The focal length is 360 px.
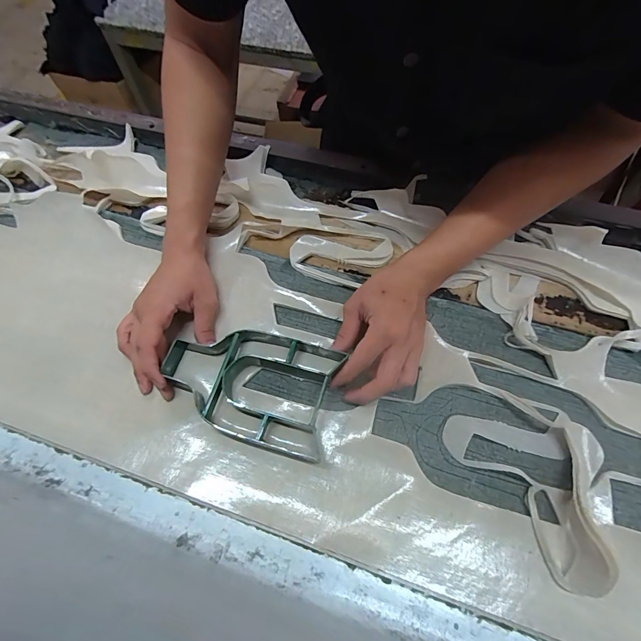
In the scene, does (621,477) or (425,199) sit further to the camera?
(425,199)

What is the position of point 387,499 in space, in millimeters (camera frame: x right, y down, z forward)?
(60, 161, 324)

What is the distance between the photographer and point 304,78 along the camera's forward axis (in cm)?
227.2

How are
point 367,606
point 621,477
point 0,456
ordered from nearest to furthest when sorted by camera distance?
1. point 367,606
2. point 0,456
3. point 621,477

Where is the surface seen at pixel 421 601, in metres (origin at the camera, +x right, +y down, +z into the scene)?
(0.061, 0.169, 0.216)

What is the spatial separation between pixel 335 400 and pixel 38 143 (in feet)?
2.032

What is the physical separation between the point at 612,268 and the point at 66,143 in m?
0.800

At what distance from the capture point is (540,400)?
14.58 inches

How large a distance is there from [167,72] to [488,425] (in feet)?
1.677

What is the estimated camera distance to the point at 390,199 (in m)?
0.463

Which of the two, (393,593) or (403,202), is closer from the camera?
(393,593)

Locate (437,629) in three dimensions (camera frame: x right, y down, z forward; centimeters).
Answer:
(6.8, 18.0, 20.9)

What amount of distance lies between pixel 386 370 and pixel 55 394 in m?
0.352

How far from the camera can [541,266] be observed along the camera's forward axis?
1.437 feet

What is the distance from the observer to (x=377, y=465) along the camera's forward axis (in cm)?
34.0

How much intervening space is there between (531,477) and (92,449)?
41.9 cm

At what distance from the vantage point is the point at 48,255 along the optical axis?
46.2 centimetres

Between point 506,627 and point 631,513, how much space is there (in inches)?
8.13

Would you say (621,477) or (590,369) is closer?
(621,477)

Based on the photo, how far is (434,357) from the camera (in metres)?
0.385

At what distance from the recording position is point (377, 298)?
357mm

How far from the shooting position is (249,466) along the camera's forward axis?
344 mm

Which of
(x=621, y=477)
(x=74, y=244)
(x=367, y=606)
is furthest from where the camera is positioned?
(x=74, y=244)
